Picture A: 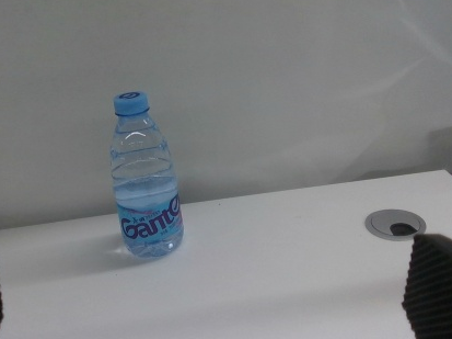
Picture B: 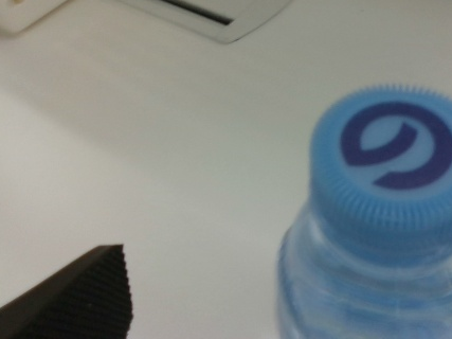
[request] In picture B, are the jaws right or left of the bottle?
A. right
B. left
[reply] B
